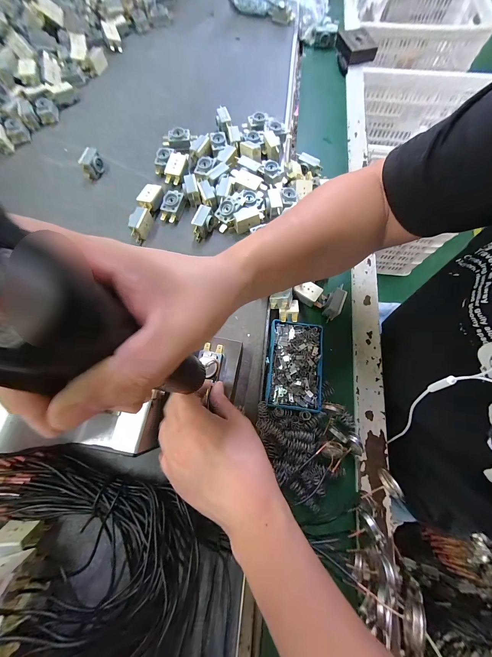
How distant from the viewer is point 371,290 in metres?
0.376

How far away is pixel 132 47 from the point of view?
0.517 m

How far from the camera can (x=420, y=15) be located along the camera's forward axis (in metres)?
1.062

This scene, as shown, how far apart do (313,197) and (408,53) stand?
48.69 inches

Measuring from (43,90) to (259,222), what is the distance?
1.618ft

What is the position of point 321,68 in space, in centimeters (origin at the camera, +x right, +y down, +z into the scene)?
(17.4, -60.2, 56.2)

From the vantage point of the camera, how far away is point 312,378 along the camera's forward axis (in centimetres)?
32.0

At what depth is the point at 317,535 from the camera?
0.249 m

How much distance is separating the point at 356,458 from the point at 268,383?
143mm

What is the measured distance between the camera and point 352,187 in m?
0.230

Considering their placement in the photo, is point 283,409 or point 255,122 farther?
point 255,122

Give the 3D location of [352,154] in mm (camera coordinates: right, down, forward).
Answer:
(203, -333, 464)

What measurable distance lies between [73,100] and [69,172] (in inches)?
6.98

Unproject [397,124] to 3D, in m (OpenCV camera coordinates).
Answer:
(0.543, -0.732, 0.870)

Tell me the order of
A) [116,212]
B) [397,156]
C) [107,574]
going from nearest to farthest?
[397,156]
[107,574]
[116,212]

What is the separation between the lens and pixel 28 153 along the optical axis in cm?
43.2

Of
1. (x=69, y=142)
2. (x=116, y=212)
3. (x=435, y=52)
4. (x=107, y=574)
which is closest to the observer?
(x=107, y=574)

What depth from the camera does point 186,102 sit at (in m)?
0.477

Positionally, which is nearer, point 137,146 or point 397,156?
point 397,156

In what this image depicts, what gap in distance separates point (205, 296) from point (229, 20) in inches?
31.99

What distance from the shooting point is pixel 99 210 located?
389mm

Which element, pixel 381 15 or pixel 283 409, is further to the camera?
pixel 381 15

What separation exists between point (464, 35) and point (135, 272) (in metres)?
1.485
